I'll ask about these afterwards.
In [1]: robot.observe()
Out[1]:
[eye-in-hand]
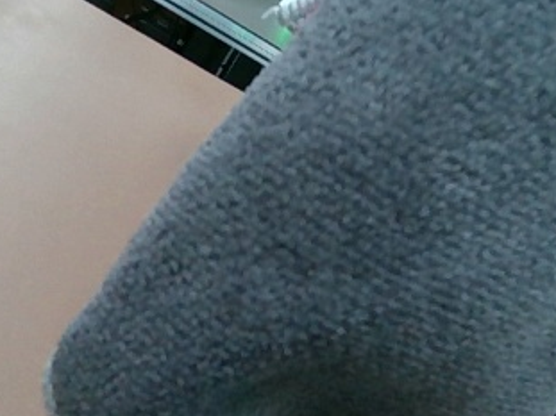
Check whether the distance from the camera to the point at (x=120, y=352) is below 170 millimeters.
Yes
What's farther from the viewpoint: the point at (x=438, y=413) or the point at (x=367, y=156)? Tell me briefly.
The point at (x=438, y=413) lies farther out.
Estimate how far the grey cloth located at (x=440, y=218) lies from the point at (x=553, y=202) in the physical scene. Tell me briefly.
The distance is about 17 millimeters.
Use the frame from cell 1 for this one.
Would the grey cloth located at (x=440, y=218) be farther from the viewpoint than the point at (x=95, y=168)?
No
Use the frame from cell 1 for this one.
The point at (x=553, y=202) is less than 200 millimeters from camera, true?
Yes
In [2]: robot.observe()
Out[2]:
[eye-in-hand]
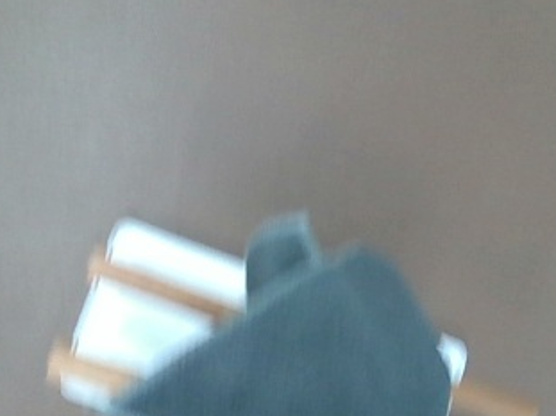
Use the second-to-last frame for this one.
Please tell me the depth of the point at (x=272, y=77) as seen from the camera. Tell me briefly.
About 103 millimeters.
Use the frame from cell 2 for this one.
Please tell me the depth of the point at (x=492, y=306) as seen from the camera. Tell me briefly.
Its depth is about 460 millimeters.
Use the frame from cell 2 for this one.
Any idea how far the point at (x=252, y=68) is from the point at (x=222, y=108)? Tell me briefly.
About 32 millimeters, straight-line.
